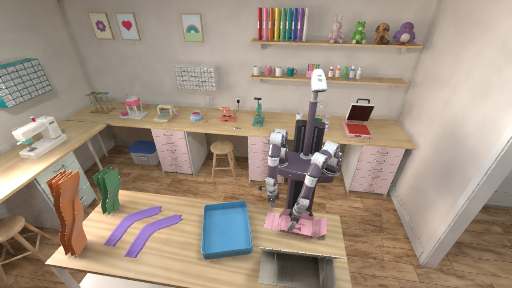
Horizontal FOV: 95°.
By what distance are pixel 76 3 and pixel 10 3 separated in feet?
1.955

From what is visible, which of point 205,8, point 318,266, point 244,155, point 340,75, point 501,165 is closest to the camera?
point 318,266

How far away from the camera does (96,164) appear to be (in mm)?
3455

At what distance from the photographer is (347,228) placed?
2.536 m

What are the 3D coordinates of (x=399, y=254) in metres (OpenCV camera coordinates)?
(1.390, 1.070, 2.288)

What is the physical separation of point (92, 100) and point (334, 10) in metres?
3.364

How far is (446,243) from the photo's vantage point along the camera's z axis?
1.981 meters

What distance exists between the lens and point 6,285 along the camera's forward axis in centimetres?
205.6

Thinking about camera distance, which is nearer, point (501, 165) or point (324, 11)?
point (501, 165)

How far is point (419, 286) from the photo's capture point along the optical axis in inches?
80.47

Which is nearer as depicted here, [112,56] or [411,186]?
[411,186]

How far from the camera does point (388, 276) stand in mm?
2115

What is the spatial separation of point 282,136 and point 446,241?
5.763 feet

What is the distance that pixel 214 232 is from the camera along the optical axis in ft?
5.070

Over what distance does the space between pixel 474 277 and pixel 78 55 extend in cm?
497.8

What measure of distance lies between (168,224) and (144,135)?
2480mm

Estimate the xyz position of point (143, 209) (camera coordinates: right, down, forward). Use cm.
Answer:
(-81.5, 47.4, 171.1)

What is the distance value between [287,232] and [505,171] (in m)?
1.476

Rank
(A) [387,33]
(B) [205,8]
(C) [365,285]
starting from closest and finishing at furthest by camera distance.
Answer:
(C) [365,285], (A) [387,33], (B) [205,8]

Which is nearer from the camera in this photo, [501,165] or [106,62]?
[501,165]

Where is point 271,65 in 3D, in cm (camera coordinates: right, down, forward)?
(18.4, -93.2, 280.4)

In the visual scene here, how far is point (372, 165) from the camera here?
2660mm

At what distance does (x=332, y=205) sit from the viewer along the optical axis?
280.2 cm
